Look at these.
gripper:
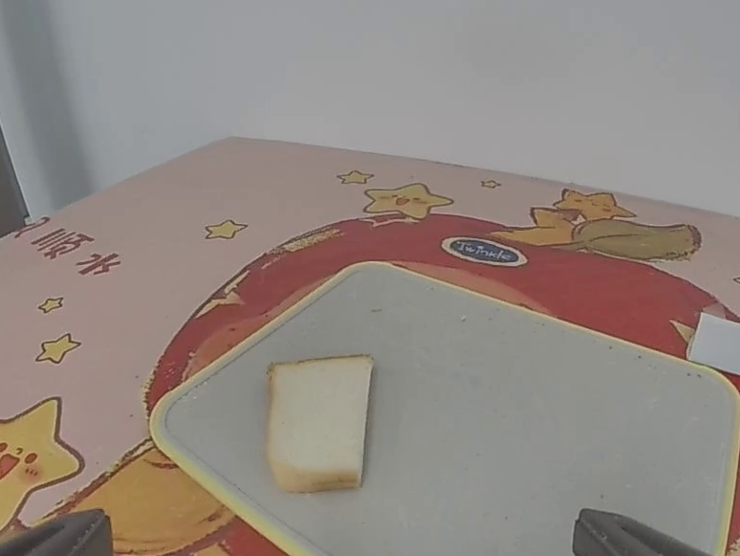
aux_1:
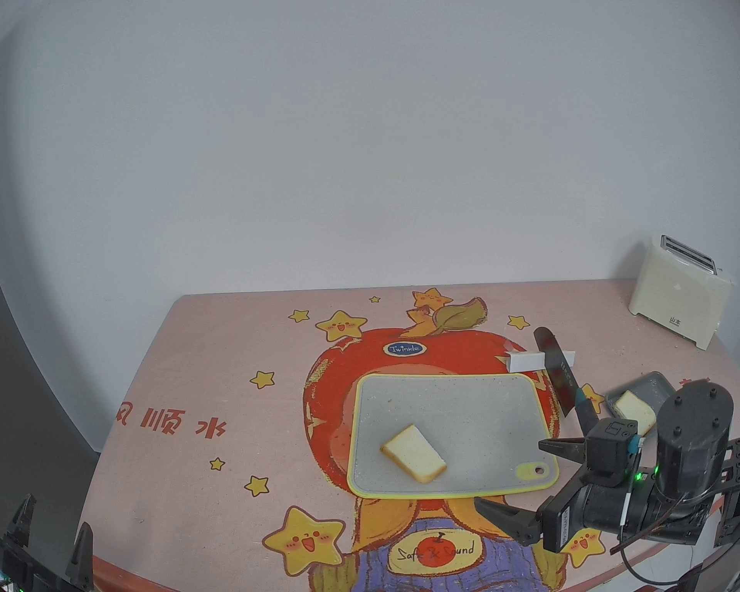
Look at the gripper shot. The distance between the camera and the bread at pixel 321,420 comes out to 22.2 centimeters.
